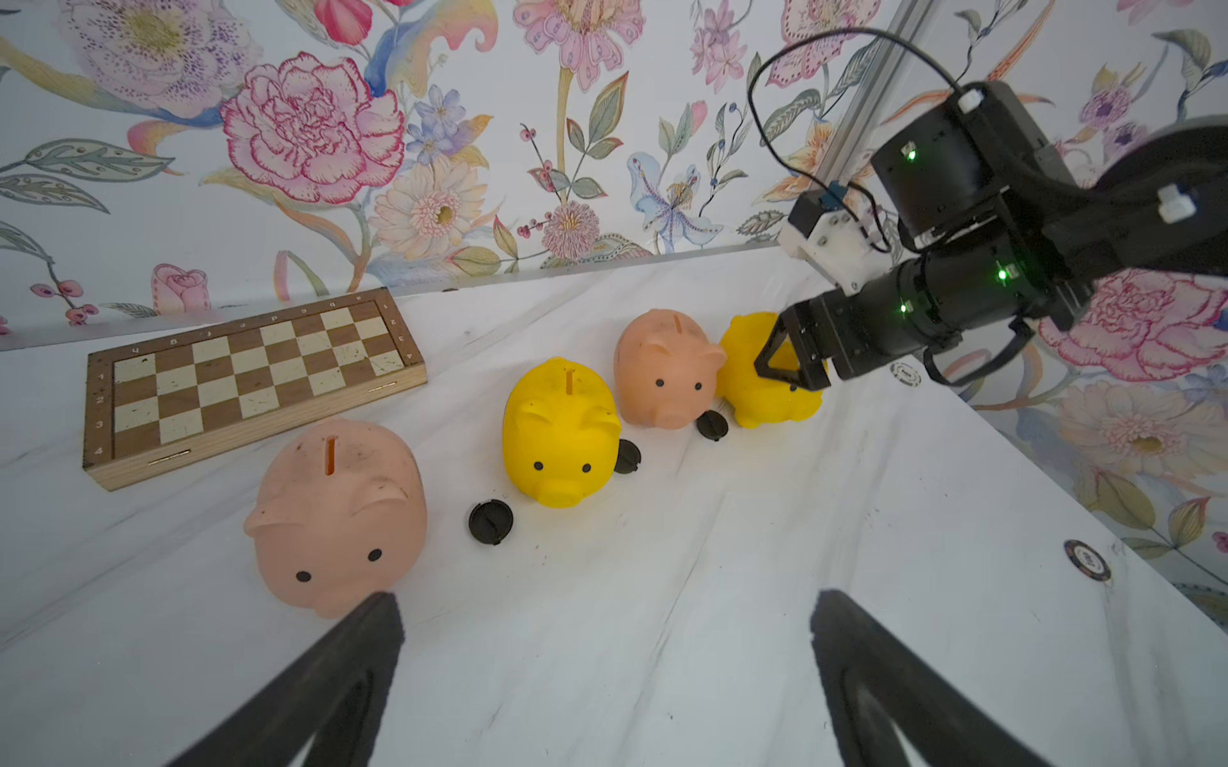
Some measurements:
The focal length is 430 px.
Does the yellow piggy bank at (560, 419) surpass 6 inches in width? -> No
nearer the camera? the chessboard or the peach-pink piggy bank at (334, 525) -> Should be the peach-pink piggy bank.
